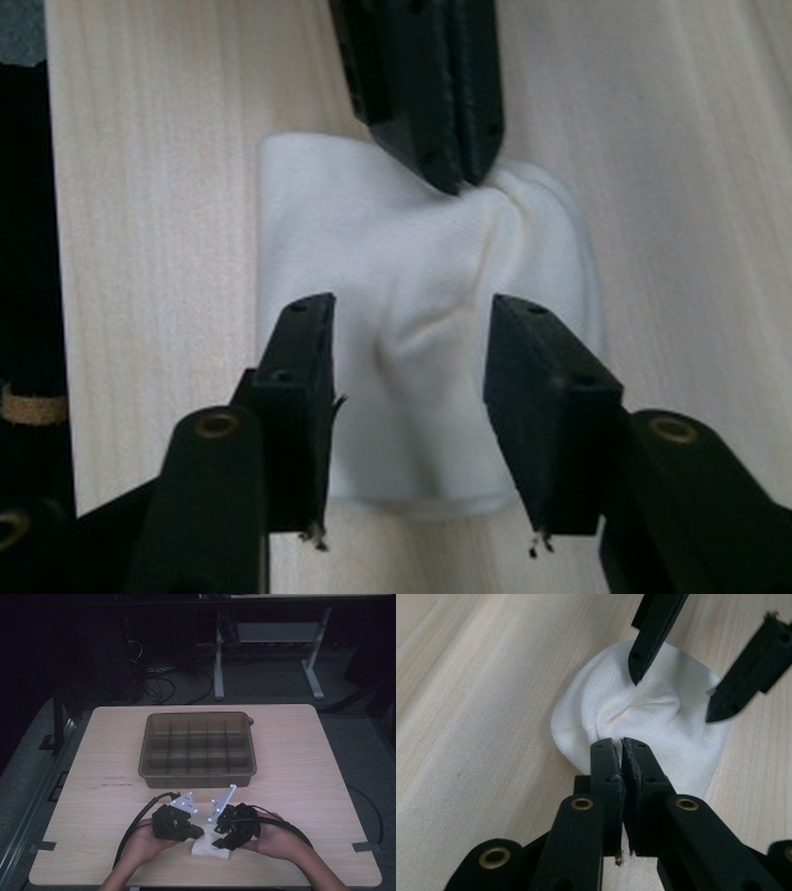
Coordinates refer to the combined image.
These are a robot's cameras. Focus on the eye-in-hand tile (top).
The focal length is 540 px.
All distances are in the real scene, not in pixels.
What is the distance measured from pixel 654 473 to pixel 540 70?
12.8cm

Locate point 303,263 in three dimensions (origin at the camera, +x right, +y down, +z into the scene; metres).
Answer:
(-0.020, -0.007, 0.112)

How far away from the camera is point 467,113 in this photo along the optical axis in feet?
0.354

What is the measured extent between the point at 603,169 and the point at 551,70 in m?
0.032

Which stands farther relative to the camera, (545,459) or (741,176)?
(741,176)

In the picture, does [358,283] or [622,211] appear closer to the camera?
[358,283]

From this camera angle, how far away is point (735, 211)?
14.8 centimetres

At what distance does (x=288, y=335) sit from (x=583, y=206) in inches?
3.93

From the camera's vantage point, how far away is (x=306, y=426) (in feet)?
0.207

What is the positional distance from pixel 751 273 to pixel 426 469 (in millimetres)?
104

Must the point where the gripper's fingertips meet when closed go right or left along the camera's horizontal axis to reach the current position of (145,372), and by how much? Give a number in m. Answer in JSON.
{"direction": "left", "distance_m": 0.069}

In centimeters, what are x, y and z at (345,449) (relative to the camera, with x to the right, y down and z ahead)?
(-1.0, 3.0, 10.5)

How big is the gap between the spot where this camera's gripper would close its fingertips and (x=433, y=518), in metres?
0.051

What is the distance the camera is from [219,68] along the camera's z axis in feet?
0.512

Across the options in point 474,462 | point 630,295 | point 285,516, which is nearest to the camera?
point 285,516

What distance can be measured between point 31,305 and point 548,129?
22.5 cm

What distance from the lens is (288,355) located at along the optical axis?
0.071 m

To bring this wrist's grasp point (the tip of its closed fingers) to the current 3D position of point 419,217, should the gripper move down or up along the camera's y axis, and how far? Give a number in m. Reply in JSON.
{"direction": "up", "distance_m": 0.022}

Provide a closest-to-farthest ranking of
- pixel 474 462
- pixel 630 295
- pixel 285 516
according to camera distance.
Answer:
pixel 285 516, pixel 474 462, pixel 630 295

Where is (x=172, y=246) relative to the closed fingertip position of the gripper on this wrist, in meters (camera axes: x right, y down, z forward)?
(-0.064, -0.021, 0.034)

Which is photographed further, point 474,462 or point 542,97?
point 542,97

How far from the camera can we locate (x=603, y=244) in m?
0.146

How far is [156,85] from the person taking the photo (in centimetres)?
15.5

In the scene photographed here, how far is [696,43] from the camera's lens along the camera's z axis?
0.156m

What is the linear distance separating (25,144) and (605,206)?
0.243m

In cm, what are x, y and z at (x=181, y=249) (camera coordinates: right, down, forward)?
(-6.0, -1.4, 14.7)

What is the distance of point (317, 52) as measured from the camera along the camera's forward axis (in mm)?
157
